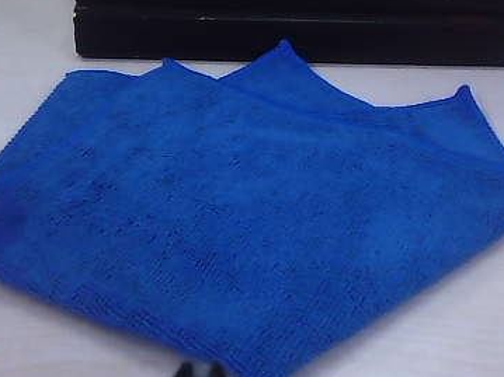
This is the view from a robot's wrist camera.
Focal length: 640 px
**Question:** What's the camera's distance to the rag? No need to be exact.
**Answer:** 27 cm.

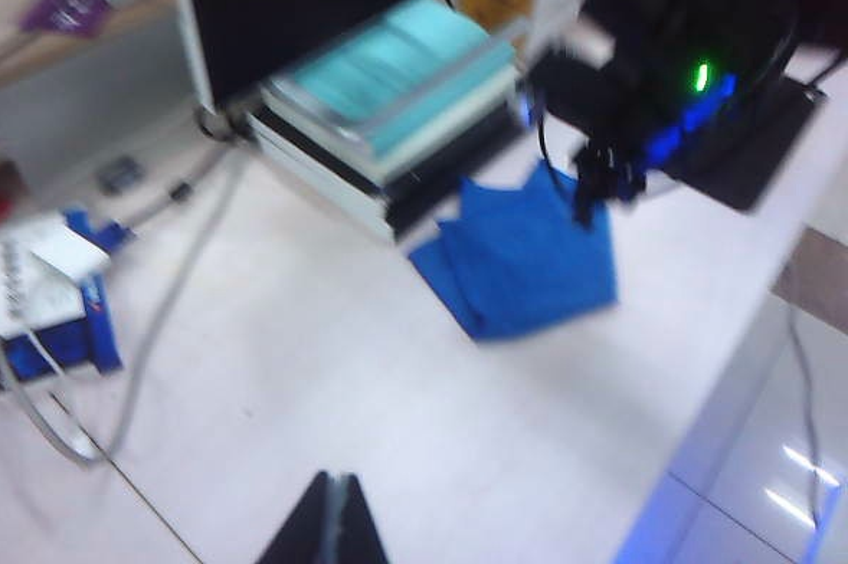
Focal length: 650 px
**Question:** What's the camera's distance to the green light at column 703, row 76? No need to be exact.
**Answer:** 39 cm.

